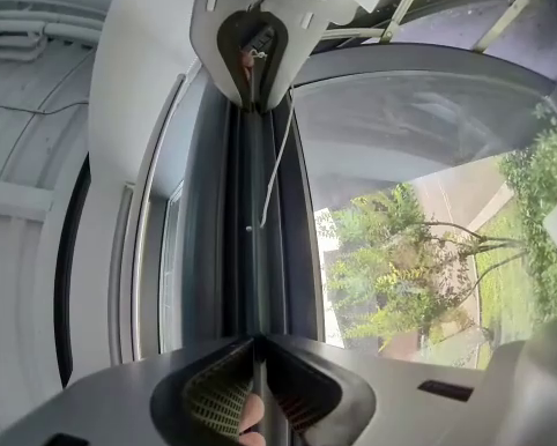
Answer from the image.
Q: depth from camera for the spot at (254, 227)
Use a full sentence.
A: The spot at (254, 227) has a depth from the camera of 12.7 cm.
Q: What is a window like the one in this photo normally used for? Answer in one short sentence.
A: It lets in daylight and gives a view of the outside.
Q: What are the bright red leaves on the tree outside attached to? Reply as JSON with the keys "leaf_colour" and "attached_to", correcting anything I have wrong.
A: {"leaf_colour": "green and yellowish, not bright red", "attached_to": "branches"}
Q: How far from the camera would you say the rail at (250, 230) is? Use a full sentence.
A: The picture puts the rail at (250, 230) at a depth of 12.6 cm.
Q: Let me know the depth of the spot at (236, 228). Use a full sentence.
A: The spot at (236, 228) sits 12.9 cm from the camera.
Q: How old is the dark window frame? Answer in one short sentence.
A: I can't tell the frame's age from this photo.
